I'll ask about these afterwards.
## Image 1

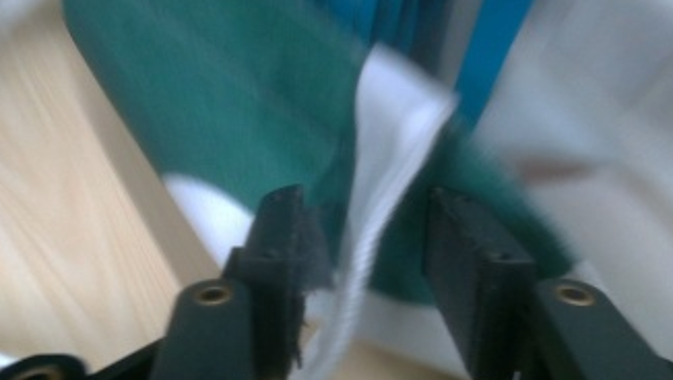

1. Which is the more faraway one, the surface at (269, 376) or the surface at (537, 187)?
The surface at (537, 187)
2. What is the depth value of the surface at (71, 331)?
16.5 centimeters
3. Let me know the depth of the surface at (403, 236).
13.2 centimeters
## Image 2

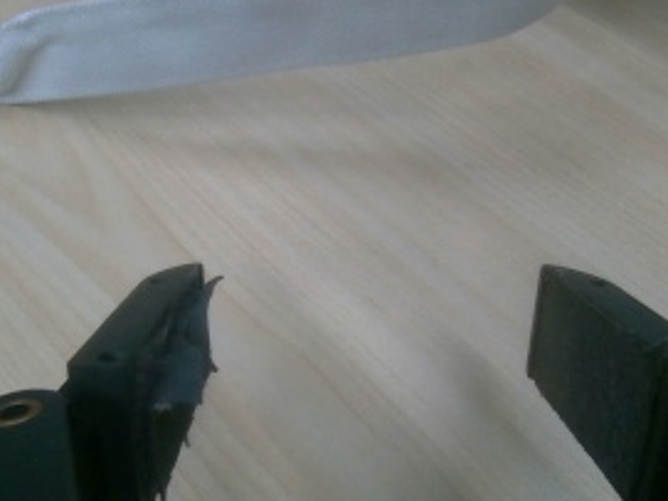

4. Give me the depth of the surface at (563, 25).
17.4 centimeters
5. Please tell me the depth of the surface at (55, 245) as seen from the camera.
13.9 centimeters
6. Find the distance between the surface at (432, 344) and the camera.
12.9 centimeters
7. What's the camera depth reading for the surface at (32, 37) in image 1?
23.2 centimeters
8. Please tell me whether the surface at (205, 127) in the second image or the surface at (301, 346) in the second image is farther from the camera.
The surface at (205, 127) in the second image
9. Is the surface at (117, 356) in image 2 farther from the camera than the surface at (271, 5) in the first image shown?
No
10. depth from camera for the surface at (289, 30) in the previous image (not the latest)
13.2 centimeters
